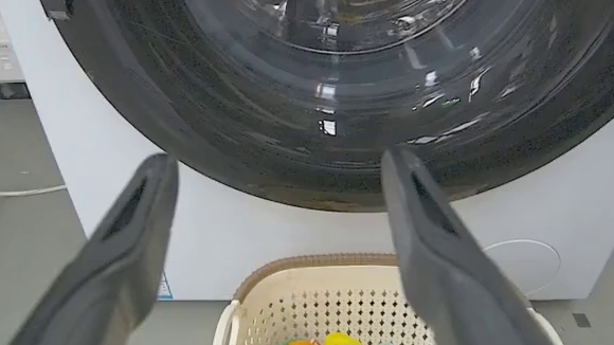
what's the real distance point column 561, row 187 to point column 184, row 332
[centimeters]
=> about 47.8 cm
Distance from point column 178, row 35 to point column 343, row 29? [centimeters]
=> about 15.0 cm
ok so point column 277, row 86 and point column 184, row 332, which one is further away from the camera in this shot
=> point column 184, row 332
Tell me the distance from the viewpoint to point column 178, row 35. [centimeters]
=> about 42.0 cm
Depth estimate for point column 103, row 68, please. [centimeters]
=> about 41.4 cm
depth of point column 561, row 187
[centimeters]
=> about 53.0 cm
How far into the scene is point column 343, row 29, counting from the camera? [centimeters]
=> about 46.8 cm
